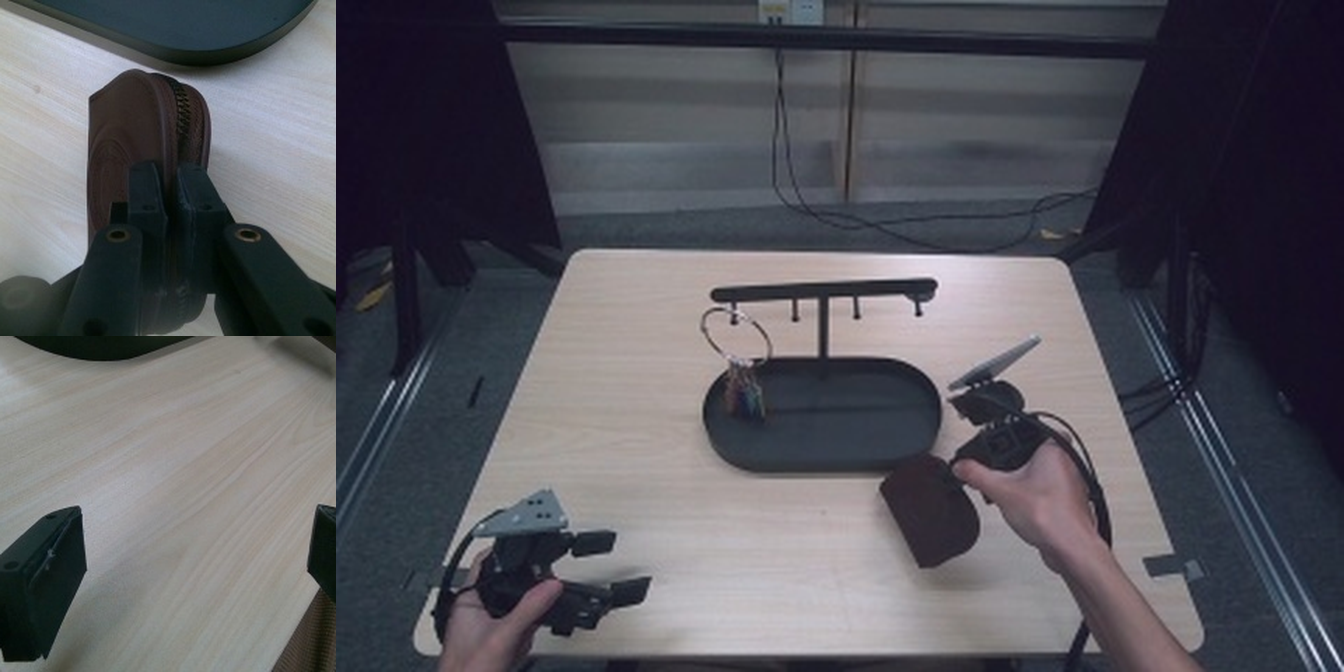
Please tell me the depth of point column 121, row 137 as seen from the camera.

14.9 centimeters.

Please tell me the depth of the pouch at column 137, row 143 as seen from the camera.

13.1 centimeters.

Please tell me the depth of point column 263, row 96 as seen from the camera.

18.9 centimeters.

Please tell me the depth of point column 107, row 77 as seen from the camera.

20.3 centimeters.

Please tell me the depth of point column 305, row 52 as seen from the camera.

18.5 centimeters.

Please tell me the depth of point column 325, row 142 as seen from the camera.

18.5 centimeters.

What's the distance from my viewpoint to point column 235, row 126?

19.2 centimeters.

